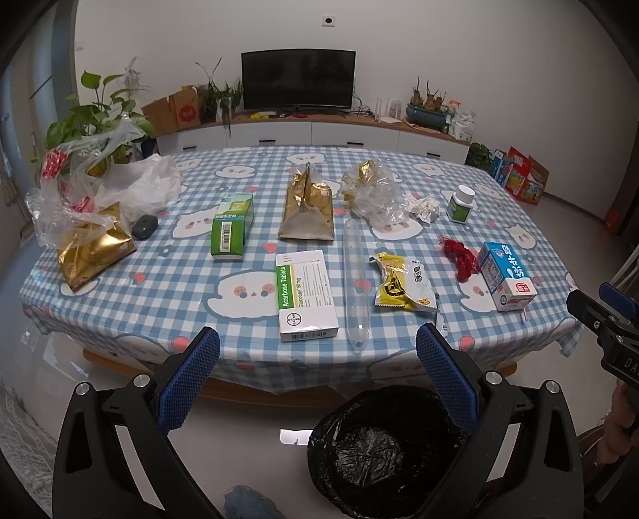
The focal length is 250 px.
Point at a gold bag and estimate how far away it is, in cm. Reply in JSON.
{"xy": [308, 210], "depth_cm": 32.0}
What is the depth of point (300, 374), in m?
0.27
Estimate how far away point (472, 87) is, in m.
1.24
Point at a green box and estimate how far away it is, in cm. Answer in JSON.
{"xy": [234, 224], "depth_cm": 32.3}
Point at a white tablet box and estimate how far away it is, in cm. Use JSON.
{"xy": [306, 294], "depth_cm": 27.4}
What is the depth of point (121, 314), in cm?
25.4
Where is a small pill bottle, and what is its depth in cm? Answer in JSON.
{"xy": [461, 204], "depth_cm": 39.8}
